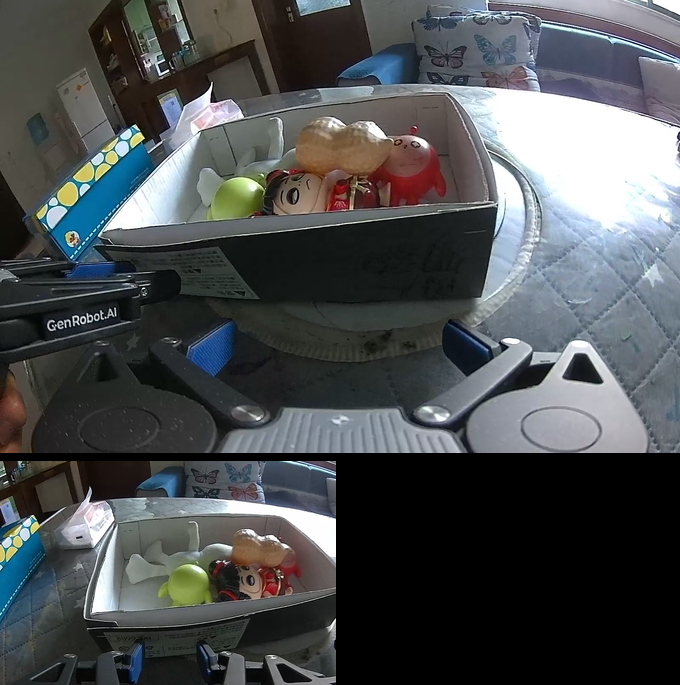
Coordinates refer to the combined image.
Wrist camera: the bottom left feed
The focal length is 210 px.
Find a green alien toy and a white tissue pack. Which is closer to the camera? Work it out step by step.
Green alien toy: at (189, 587), depth ≈ 22.6 cm
White tissue pack: at (85, 525), depth ≈ 35.5 cm
Comparison: 22.6 < 35.5
Closer: green alien toy
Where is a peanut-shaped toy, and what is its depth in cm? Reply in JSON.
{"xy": [260, 549], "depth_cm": 22.4}
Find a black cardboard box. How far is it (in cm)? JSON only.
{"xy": [296, 610], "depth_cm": 16.8}
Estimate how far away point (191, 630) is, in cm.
16.2
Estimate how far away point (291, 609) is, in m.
0.165
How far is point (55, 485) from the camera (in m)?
2.069
